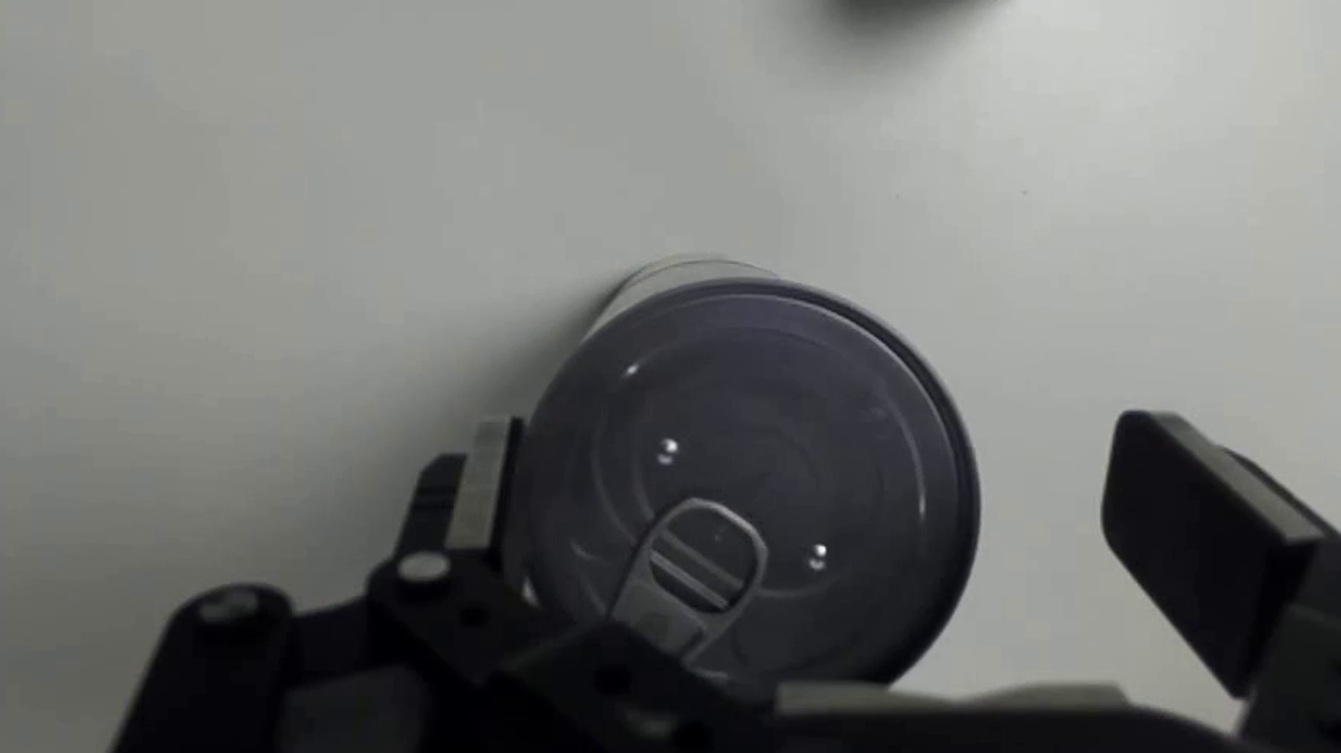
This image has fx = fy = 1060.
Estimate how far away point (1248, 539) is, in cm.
12.7
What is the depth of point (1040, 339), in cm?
37.3
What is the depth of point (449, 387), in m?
0.383
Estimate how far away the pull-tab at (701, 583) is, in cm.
16.8
